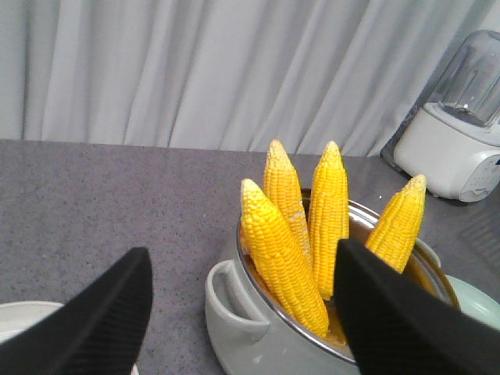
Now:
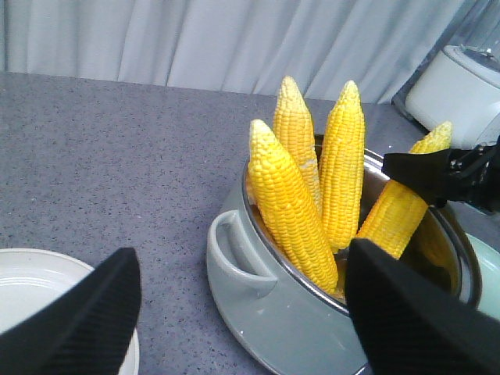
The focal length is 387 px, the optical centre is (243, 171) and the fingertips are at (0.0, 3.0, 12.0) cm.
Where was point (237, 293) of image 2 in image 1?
[233, 339]
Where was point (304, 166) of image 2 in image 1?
[292, 218]
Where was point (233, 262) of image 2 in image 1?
[229, 309]
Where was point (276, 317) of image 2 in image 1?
[273, 364]
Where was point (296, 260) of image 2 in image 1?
[288, 306]
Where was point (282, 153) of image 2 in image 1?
[270, 207]
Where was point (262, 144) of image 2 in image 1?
[252, 200]
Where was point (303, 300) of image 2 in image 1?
[296, 344]
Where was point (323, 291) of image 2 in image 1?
[314, 335]
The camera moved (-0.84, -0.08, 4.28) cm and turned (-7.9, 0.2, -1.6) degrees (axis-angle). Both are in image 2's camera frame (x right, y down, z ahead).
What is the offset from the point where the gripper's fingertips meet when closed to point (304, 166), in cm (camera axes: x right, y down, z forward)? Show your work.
Match in image 1: (292, 218)
Lens distortion: small
With the camera's turn undone = (292, 218) rotated by (7.9, -0.2, 1.6) degrees = (290, 166)
Disparity in x = 290 − 304 = -14 px
Pixels from centre = 290 − 243 = 47 px
Depth = (focal length × move right − pixels from centre × move ahead) ÷ disparity = (387 × (-0.84) − 47 × 4.28) ÷ (-14) = (-325.08 − 201.16) ÷ (-14) = -526.24 ÷ (-14) = 37.6 cm
Right of the camera = (x − centre x) × depth ÷ focal length = (304 − 243) × 37.6 ÷ 387 = 5.9 cm
Down from the camera = (y − centre y) × depth ÷ focal length = (166 − 171) × 37.6 ÷ 387 = -0.5 cm
Offset = (right, down, depth) − fingertips = (5.9, -0.5, 37.6) − (0.0, 3.0, 12.0) = (5.9, -3.5, 25.6) cm
Between the fingers? no
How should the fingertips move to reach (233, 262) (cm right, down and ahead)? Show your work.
Match in image 1: (229, 309)
Lens distortion: small, but there's too little parallax to triangulate reliably
Depth by eye ≈ 33.1 cm
Right of the camera = (x − centre x) × depth ÷ focal length = (233 − 243) × 33.1 ÷ 387 = -0.9 cm
Down from the camera = (y − centre y) × depth ÷ focal length = (262 − 171) × 33.1 ÷ 387 = 7.8 cm
Offset = (right, down, depth) − fingertips = (-0.9, 7.8, 33.1) − (0.0, 3.0, 12.0) = (-0.9, 4.8, 21.1) cm
Between the fingers? no
